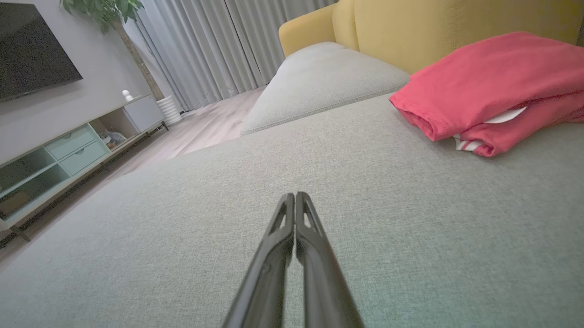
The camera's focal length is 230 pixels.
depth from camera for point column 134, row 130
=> It's roughly 246.2 cm from the lens.
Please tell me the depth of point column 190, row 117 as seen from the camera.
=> Looks like 328.3 cm.
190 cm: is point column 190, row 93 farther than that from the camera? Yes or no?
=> Yes.
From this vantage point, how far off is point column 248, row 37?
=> About 323.4 cm from the camera.
